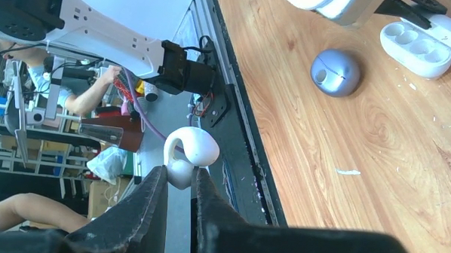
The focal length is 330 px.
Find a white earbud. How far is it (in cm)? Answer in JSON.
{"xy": [201, 149], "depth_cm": 13.4}
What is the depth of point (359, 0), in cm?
16.0
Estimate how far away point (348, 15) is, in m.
0.166
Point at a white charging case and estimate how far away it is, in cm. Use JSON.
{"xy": [421, 47], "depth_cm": 27.8}
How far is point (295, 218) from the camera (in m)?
0.411
